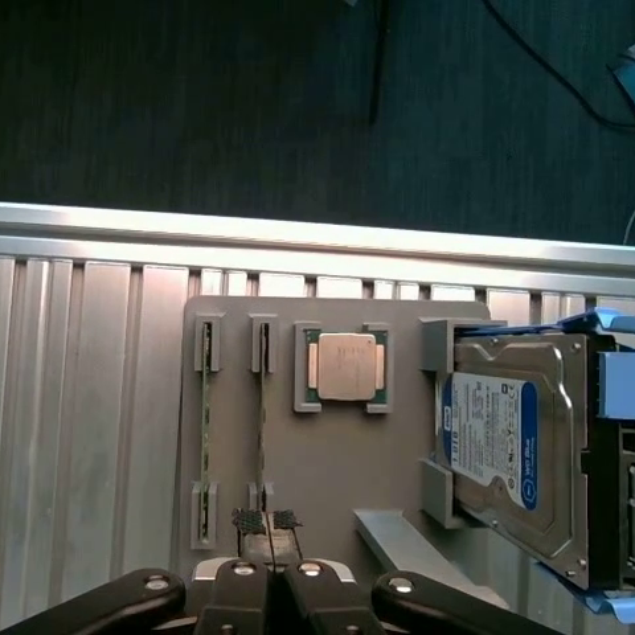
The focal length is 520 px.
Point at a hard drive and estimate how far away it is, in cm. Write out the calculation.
Location: (543, 468)
Opposite edges: (538, 335), (538, 560)
Apparent size = 560 - 335 = 225 px
Physical size: about 10.1 cm
Distance from the camera = focal length * physical size / apparent size = 520 * 10.1 / 225 = 23.3 cm
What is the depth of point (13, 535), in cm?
34.6
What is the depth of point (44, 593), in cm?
34.5
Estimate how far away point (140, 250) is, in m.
0.359
